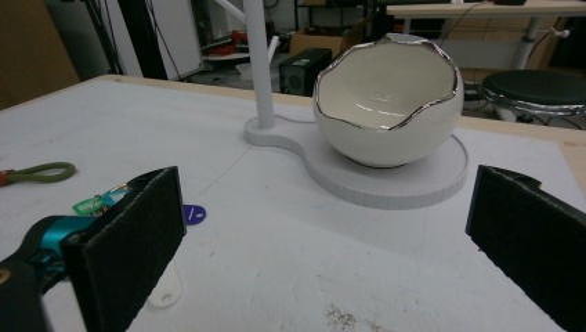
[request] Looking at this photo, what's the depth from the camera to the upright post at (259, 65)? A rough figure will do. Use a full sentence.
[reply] In camera coordinates, the upright post at (259, 65) has a depth of 33 centimetres.
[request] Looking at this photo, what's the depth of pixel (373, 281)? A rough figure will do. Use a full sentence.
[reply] In camera coordinates, pixel (373, 281) has a depth of 21 centimetres.
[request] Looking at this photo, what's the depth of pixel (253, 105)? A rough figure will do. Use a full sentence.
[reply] In camera coordinates, pixel (253, 105) has a depth of 47 centimetres.
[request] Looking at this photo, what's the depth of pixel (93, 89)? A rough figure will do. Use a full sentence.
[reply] In camera coordinates, pixel (93, 89) has a depth of 58 centimetres.
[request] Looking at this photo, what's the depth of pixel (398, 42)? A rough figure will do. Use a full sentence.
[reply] In camera coordinates, pixel (398, 42) has a depth of 28 centimetres.
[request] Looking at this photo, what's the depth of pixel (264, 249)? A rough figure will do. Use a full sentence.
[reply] In camera coordinates, pixel (264, 249) has a depth of 24 centimetres.
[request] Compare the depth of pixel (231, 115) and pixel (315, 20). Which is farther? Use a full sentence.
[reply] Comparing how far pixel (231, 115) and pixel (315, 20) are from the camera, the farther is pixel (315, 20).
